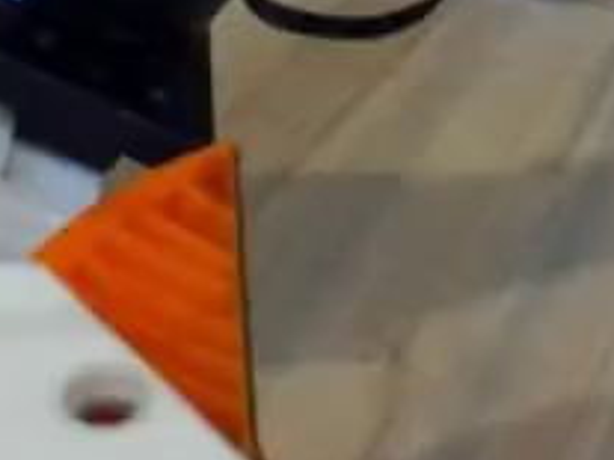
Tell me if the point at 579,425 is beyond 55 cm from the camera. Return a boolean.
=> false
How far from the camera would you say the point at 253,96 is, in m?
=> 0.474 m
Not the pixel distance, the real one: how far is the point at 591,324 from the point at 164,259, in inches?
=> 11.2 in
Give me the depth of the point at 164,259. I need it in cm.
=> 15.0 cm
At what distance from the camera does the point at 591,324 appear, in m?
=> 0.406 m
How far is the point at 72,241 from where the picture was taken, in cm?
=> 15.3 cm
